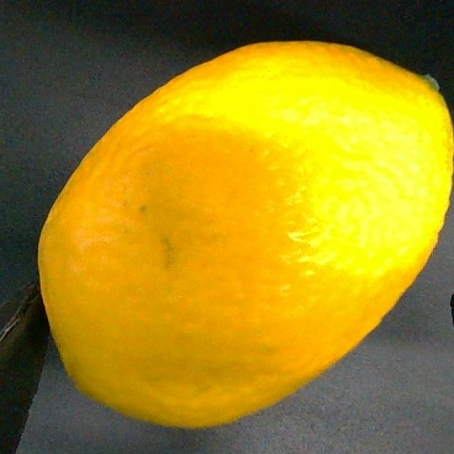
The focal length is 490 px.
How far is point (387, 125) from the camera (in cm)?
7.8
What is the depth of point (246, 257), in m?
0.071
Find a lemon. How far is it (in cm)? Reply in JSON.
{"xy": [244, 235], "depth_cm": 7.1}
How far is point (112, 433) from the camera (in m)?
0.138
